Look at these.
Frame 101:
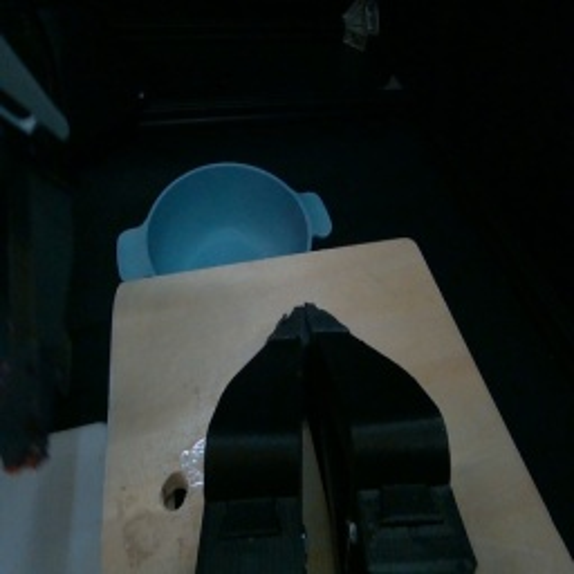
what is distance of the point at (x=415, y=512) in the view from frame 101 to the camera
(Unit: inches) 2.7 inches
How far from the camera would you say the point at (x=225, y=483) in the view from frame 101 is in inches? 2.8 inches
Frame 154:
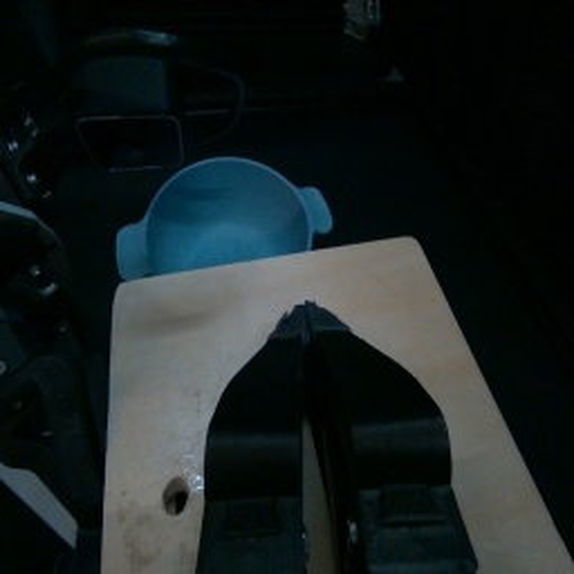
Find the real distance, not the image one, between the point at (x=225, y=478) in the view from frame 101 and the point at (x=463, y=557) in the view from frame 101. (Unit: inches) 1.8 inches
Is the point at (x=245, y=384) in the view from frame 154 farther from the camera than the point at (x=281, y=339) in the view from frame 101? no
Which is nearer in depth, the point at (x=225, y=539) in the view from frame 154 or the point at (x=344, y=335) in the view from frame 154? the point at (x=225, y=539) in the view from frame 154
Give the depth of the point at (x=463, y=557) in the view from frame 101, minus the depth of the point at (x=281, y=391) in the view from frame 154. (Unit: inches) -0.9 inches
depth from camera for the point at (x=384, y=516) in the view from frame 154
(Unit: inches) 2.7 inches
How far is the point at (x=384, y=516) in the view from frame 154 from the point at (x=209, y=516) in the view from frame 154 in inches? 1.4 inches
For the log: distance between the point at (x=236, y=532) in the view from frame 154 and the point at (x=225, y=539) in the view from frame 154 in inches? 0.1 inches
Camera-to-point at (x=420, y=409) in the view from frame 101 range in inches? 3.0 inches
